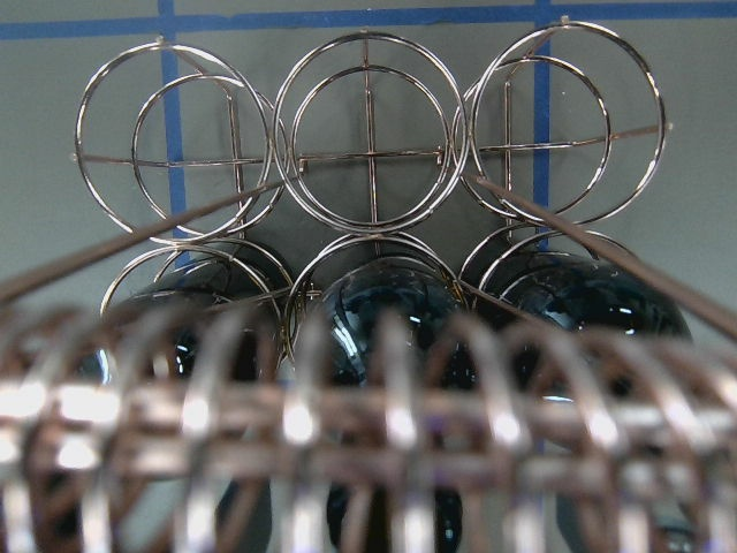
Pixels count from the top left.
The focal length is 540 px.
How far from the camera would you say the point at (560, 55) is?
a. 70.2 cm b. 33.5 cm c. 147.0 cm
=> b.
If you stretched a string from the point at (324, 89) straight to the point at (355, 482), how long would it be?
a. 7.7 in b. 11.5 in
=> b.
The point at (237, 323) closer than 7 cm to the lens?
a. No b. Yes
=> a.
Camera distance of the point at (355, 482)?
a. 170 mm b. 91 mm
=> b.
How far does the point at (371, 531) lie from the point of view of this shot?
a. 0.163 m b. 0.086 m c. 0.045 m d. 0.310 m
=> a.
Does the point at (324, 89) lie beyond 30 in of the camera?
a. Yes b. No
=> b.
